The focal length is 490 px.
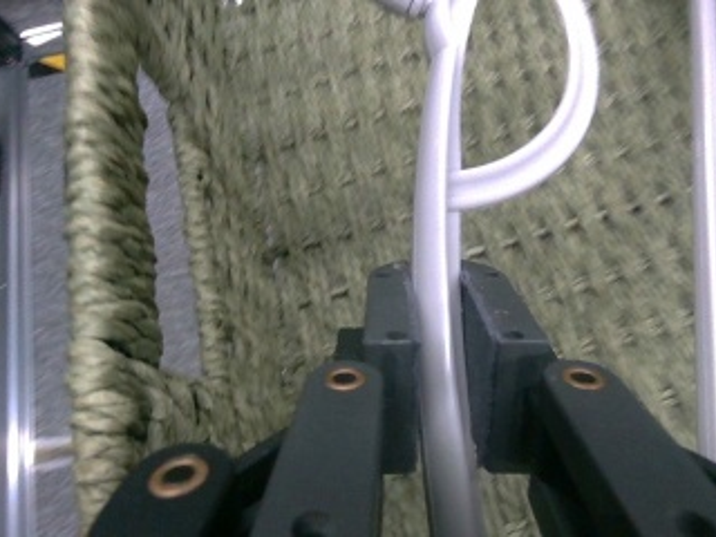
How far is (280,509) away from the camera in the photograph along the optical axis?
0.049 m

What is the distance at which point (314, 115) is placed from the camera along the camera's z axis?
0.214 metres

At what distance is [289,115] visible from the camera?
215 millimetres

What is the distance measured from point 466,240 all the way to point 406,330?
0.372ft

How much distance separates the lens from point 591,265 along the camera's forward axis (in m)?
0.177

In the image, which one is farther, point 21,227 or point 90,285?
point 21,227

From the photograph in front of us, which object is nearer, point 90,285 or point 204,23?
point 90,285

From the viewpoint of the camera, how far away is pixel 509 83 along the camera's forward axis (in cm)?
20.7

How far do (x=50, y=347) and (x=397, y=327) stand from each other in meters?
0.958

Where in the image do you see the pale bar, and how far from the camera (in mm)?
[435,336], 91 mm

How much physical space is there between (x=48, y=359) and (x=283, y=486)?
969 mm

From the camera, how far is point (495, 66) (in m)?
0.211

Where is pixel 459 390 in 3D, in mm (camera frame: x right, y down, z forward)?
(19, 22, 88)

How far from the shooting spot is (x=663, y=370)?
0.162 metres

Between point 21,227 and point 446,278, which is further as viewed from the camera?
point 21,227

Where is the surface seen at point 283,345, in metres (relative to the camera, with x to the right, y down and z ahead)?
(-0.027, 0.029, 0.182)

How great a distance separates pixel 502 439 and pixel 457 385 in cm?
1.3

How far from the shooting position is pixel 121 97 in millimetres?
91
